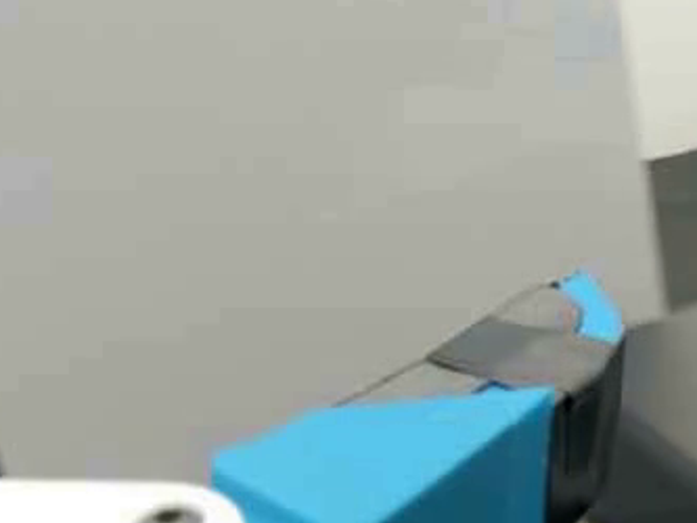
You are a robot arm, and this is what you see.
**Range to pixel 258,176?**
Approximately 30 centimetres

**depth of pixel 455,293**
Approximately 32 centimetres

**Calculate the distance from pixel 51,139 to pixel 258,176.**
Approximately 6 centimetres

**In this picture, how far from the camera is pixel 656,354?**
Approximately 30 centimetres

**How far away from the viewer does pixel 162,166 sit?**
Approximately 29 centimetres

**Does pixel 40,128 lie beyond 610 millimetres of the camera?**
Nope

